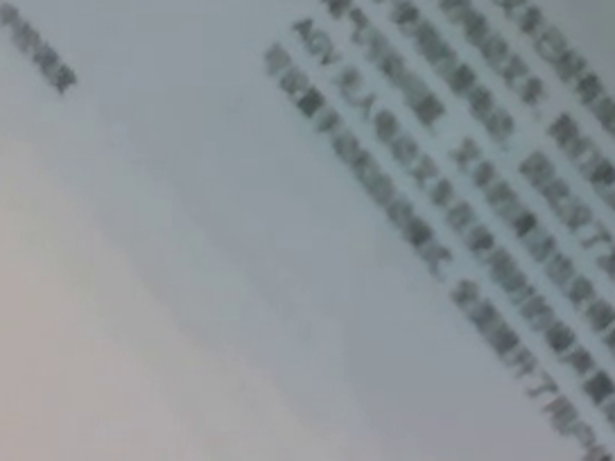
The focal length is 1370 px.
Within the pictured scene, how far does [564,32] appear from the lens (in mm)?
138

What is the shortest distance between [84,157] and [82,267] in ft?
0.041

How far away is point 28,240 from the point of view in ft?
0.530

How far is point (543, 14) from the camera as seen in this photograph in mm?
139

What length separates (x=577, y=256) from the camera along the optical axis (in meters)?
0.138

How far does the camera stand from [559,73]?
0.138 meters

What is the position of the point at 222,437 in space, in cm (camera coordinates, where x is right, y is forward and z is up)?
(-0.9, 15.4, -2.3)

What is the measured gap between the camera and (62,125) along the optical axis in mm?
159

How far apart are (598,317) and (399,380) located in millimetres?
22

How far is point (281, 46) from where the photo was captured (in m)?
0.149

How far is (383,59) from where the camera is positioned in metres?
0.145

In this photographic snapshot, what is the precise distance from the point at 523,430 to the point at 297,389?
0.083 ft

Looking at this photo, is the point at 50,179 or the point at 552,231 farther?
the point at 50,179

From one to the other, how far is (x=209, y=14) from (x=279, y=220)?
2.4 cm

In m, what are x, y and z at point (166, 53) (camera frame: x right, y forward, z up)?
(-0.016, 0.154, 0.020)

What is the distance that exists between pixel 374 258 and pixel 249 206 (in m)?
0.015

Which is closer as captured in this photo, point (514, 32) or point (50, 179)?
point (514, 32)

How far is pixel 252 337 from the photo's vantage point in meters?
0.152

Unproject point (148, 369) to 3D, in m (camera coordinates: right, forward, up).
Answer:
(-0.018, 0.157, -0.015)

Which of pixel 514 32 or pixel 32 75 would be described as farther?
pixel 32 75
